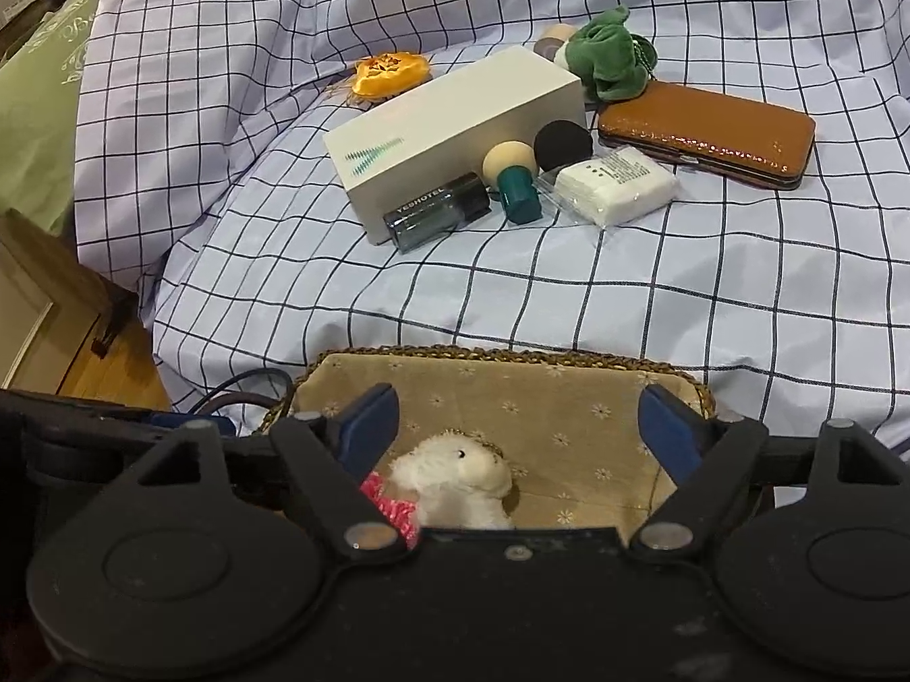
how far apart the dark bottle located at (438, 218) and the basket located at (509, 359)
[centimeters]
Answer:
Around 11.1 centimeters, point to point.
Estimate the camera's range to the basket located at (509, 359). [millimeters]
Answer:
Looks like 258 millimeters.
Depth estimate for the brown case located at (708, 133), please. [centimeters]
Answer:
Depth: 31.3 centimeters.
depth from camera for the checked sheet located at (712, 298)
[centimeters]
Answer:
Roughly 25.0 centimeters from the viewpoint.
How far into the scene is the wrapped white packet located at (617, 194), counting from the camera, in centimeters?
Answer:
Its depth is about 27.8 centimeters.
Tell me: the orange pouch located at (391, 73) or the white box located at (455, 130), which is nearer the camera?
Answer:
The closer one is the white box.
